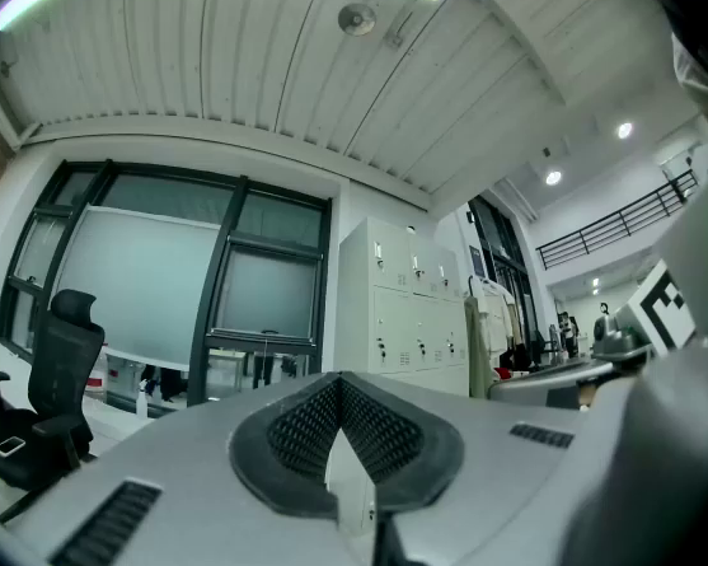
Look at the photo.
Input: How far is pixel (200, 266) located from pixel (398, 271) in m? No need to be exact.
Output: 1.5
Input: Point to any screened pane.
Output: (262, 293)
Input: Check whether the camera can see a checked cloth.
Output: No
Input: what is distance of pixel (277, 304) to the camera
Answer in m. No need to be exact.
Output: 1.5
